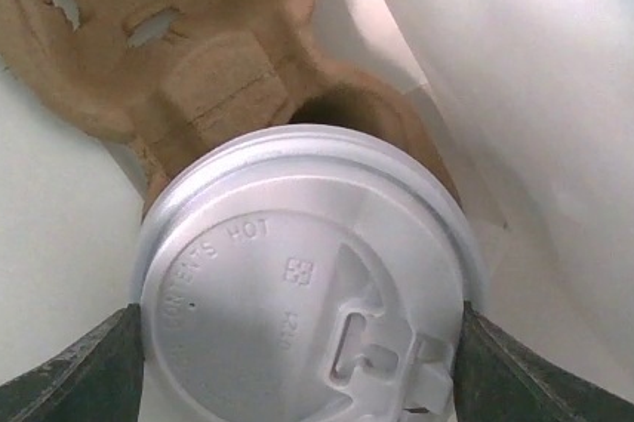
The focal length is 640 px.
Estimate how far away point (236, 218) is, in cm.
13.6
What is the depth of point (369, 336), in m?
0.144
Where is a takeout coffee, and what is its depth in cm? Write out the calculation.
Pixel: (310, 293)
Edges: (163, 197), (452, 381)
Apparent size = sqrt((452 - 163)^2 + (381 - 197)^2) = 343 px
True size: about 7.6 cm
Distance from the camera = focal length * true size / apparent size = 640 * 7.6 / 343 = 14.2 cm
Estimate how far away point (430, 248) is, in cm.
13.6
